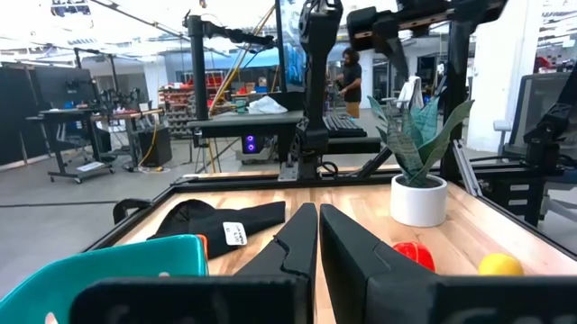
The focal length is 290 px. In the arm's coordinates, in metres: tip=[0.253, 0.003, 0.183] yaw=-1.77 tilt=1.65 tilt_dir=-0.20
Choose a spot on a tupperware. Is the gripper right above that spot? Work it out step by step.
Tupperware: at (135, 261)
Where the gripper would land: below the image
Offset right in the image ≈ -0.206 m
Offset up in the image ≈ 0.204 m
Image right, in the arm's axes = (cos(yaw), sin(yaw)) = (cos(-1.77), sin(-1.77)) = (-0.198, -0.980)
Image up, in the arm's axes = (-sin(yaw), cos(yaw)) = (0.980, -0.198)
Move = offset right × image right + offset up × image up = -0.206 × (-0.198, -0.980) + 0.204 × (0.980, -0.198) = (0.241, 0.161) m
Target = tip + move = (0.253, 0.003) + (0.241, 0.161) = (0.494, 0.164) m
Length of the move = √(0.241² + 0.161²) = 0.290 m
Lined up (within 0.02 m)? 0.290 ≥ 0.02, so no
